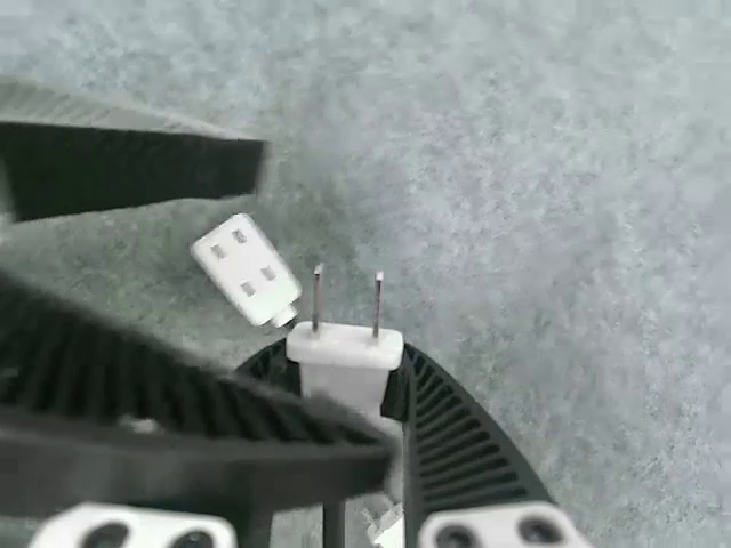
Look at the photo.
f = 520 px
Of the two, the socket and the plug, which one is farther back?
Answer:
the socket
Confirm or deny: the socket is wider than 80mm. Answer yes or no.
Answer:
no
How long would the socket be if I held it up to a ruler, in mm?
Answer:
60mm
